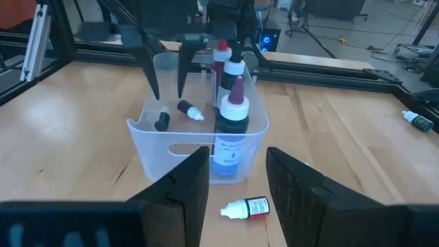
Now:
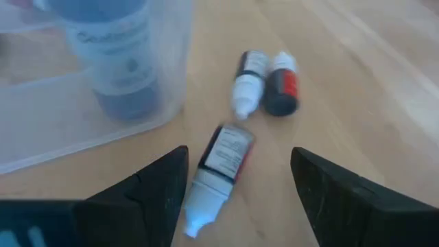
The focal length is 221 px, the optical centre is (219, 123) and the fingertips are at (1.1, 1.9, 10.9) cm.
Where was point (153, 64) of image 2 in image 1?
[240, 156]
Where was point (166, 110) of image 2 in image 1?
[239, 176]
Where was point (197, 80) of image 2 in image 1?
[257, 166]
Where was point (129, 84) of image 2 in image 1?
[229, 162]
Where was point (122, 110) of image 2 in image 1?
[222, 172]
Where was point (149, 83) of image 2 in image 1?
[236, 163]
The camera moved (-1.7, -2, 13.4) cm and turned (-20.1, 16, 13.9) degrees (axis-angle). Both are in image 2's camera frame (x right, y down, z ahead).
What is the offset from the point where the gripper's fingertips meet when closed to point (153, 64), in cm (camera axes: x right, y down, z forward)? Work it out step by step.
Same point in image 1: (240, 156)
Lens distortion: small, but the parallax is too slight for a reliable depth
Depth by eye: about 9.1 cm
Right of the camera = (x - centre x) * depth / focal length = (153 - 219) * 9.1 / 221 = -2.7 cm
Down from the camera = (y - centre y) * depth / focal length = (64 - 123) * 9.1 / 221 = -2.4 cm
Offset = (right, down, depth) - fingertips = (-2.7, -2.4, 9.1) - (1.1, 1.9, 10.9) = (-3.8, -4.3, -1.8) cm
Between the fingers? no
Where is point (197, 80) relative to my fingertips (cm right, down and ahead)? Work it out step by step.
Same point in image 1: (257, 166)
Lens distortion: small
With the camera's turn undone = (257, 166) rotated by (20.1, -16, -13.9) degrees = (194, 85)
Parallax in y = 85 - 80 = 5 px, too small to triangulate
Depth by eye: about 14.5 cm
Right of the camera = (x - centre x) * depth / focal length = (197 - 219) * 14.5 / 221 = -1.4 cm
Down from the camera = (y - centre y) * depth / focal length = (80 - 123) * 14.5 / 221 = -2.8 cm
Offset = (right, down, depth) - fingertips = (-1.4, -2.8, 14.5) - (1.1, 1.9, 10.9) = (-2.5, -4.7, 3.6) cm
Between the fingers? no
